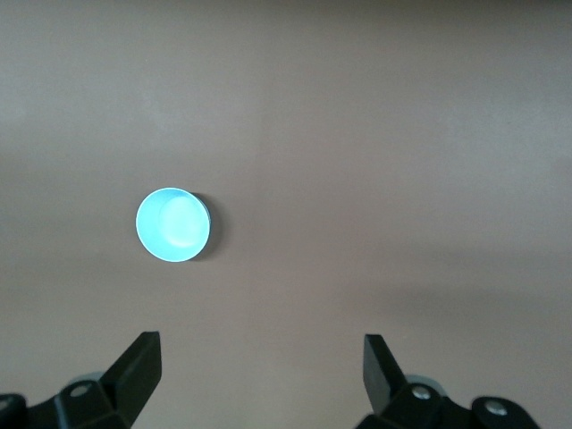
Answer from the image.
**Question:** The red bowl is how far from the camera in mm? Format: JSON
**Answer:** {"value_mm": null}

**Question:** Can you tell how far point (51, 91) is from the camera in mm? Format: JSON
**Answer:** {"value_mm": 571}

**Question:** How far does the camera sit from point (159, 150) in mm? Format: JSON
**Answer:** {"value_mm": 572}

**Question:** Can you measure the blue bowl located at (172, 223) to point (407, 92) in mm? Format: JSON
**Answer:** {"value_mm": 432}

